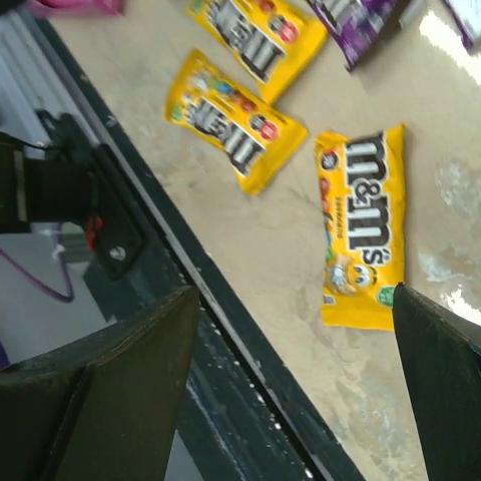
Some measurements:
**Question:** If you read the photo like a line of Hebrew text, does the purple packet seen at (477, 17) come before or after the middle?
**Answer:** before

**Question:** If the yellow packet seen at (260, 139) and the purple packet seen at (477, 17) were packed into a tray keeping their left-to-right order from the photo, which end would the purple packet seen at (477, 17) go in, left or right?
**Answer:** right

